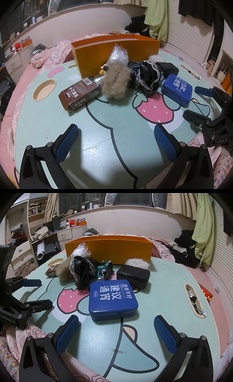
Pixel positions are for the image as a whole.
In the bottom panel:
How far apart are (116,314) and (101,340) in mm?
36

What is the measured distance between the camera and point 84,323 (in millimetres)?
107

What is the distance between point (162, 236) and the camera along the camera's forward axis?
1.022 metres

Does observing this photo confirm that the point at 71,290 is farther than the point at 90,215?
No

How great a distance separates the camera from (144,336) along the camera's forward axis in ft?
0.310

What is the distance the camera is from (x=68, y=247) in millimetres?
207

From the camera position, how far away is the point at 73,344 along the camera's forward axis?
8.5 centimetres

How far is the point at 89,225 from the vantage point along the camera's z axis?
4.000 ft

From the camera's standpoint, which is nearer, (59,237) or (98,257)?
(98,257)

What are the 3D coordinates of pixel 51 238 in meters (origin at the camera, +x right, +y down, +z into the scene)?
(-1.289, -1.053, 1.220)

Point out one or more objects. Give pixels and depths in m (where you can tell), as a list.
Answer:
- orange box [116,251]: 0.198 m
- black case [133,277]: 0.146 m
- lace cloth [82,271]
- blue tin [113,297]: 0.116 m
- fluff ball [137,262]: 0.187 m
- toy car [104,270]: 0.156 m

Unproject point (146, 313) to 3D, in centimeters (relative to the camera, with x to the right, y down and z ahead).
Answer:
(4.3, 3.3, 12.1)

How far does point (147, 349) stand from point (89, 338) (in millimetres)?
69

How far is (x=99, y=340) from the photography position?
0.092 metres

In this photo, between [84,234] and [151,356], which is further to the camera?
[84,234]

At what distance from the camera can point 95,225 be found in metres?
1.210

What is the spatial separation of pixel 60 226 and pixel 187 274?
85.60 inches

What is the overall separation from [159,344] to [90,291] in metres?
0.116
